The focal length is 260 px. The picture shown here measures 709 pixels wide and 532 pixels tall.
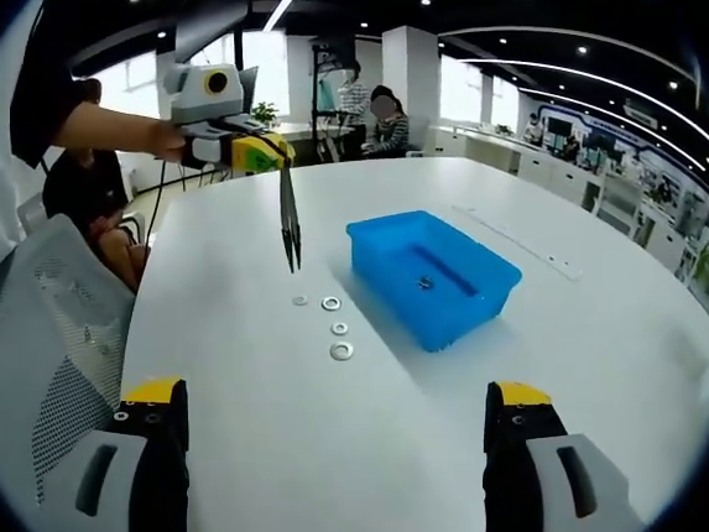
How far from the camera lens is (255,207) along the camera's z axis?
0.483m

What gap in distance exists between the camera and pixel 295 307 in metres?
0.255

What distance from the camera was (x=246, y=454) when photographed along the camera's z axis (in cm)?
12.9

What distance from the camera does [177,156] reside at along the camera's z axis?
0.228m

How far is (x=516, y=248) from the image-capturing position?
372 millimetres

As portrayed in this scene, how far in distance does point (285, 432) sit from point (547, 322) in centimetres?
28.6

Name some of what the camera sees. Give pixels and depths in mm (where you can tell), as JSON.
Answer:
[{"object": "mesh chair", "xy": [55, 337]}, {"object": "washers", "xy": [340, 350], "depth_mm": 213}, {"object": "container", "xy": [457, 319], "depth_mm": 187}]

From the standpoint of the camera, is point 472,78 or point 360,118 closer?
point 360,118

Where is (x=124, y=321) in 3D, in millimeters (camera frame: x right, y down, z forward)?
(-288, 70, 229)

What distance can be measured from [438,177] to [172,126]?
2.217 ft

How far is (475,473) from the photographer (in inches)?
4.69

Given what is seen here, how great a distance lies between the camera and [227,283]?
28.2cm

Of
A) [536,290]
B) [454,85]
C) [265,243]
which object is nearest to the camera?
[536,290]

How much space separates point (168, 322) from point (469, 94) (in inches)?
244.71

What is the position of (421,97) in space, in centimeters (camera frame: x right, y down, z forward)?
(112.8, -274.1, 352.0)

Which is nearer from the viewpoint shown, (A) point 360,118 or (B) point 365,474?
(B) point 365,474

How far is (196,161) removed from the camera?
0.214m

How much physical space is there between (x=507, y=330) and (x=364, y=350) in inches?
5.91
